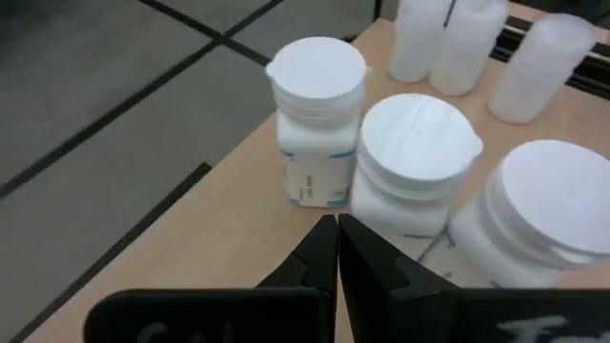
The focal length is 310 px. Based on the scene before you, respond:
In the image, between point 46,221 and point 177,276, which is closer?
point 177,276

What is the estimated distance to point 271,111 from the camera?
146.3 cm

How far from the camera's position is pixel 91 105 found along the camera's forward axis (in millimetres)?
1526

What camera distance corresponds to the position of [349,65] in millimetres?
128

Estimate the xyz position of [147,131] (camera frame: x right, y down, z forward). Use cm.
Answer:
(-74.8, -20.6, 142.7)

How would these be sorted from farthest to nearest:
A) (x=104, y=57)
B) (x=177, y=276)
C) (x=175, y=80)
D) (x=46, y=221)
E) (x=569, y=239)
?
(x=104, y=57) → (x=175, y=80) → (x=46, y=221) → (x=177, y=276) → (x=569, y=239)

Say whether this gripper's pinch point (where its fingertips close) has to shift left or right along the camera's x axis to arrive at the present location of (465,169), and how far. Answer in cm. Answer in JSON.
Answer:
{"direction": "right", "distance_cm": 4.3}

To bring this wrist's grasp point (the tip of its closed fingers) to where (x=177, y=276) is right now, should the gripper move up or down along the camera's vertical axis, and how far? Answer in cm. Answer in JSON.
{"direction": "down", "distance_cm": 3.5}

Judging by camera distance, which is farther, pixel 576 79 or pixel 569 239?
pixel 576 79

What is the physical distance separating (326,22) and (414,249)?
1.93 meters

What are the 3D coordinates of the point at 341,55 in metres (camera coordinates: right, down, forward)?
(0.014, -0.051, 0.131)

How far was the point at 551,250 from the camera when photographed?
8.9 centimetres

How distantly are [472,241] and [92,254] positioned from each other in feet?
4.47

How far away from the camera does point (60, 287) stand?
1078 millimetres

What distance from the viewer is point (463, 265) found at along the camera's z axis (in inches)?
4.60

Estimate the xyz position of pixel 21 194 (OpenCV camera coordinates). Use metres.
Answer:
(-1.193, 0.082, 1.270)

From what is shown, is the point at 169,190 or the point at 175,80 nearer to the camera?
the point at 169,190

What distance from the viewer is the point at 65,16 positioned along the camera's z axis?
1.96 meters

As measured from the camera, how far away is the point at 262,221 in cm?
17.9

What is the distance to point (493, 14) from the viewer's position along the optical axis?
0.18m

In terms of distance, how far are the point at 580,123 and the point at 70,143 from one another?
175.7 cm

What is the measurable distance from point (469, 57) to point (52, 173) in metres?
1.65

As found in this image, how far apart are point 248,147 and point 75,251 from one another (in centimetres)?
128.4

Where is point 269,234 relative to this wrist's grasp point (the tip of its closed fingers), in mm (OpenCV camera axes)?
(-32, 15, 65)

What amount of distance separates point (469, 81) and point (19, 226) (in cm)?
160.7

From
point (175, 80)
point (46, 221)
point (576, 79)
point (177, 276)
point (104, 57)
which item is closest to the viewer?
point (177, 276)

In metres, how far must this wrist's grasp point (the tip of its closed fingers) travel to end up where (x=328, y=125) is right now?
0.04
